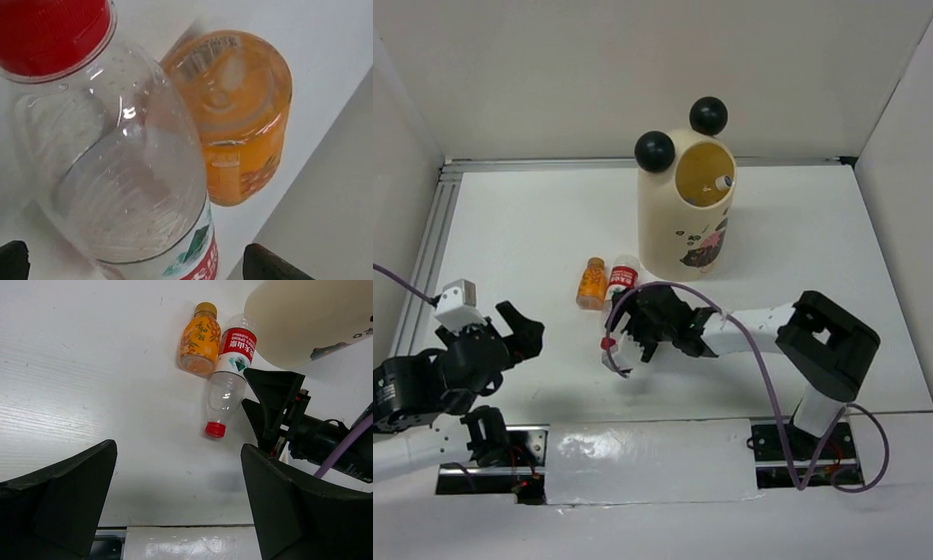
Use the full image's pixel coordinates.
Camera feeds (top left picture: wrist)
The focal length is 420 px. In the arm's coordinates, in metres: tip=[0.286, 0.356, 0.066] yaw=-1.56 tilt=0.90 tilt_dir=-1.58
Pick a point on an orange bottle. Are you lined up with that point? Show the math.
Orange bottle: pixel (231, 114)
Where the gripper would land if it went straight down: (133, 250)
Error right in the image ~ 0.076 m
Error up in the image ~ 0.007 m
Image right, in the arm's axes = (cos(yaw), sin(yaw)) = (cos(-1.56), sin(-1.56)) = (0.011, -1.000)
Image up, in the arm's axes = (-sin(yaw), cos(yaw)) = (1.000, 0.011)
Move = error right * image right + error up * image up = 0.076 * (0.011, -1.000) + 0.007 * (1.000, 0.011) = (0.008, -0.076) m
New position = tip + move = (0.286, 0.356) + (0.008, -0.076) = (0.294, 0.280) m
Distance to move = sqrt(0.008**2 + (-0.076)**2) = 0.076 m
Lined up (within 0.02 m)? 0.076 >= 0.02, so no
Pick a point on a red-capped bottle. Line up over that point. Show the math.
Red-capped bottle: pixel (113, 168)
Where the gripper would land if it went straight down: (133, 250)
Error right in the image ~ 0.001 m
Error up in the image ~ 0.036 m
Image right, in the arm's axes = (cos(yaw), sin(yaw)) = (cos(-1.56), sin(-1.56)) = (0.011, -1.000)
Image up, in the arm's axes = (-sin(yaw), cos(yaw)) = (1.000, 0.011)
Move = error right * image right + error up * image up = 0.001 * (0.011, -1.000) + 0.036 * (1.000, 0.011) = (0.036, -0.001) m
New position = tip + move = (0.286, 0.356) + (0.036, -0.001) = (0.322, 0.355) m
Distance to move = sqrt(0.036**2 + (-0.001)**2) = 0.036 m
Lined up already (within 0.02 m)? 0.036 >= 0.02, so no
